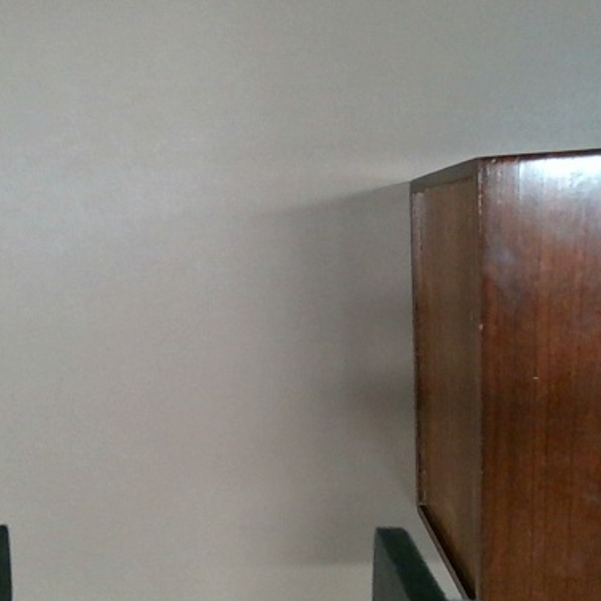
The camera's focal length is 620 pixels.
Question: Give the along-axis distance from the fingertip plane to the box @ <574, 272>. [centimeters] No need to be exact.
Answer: Approximately 26 centimetres

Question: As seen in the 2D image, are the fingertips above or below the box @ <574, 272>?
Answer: Below

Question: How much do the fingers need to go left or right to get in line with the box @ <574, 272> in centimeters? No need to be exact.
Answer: 24 centimetres right

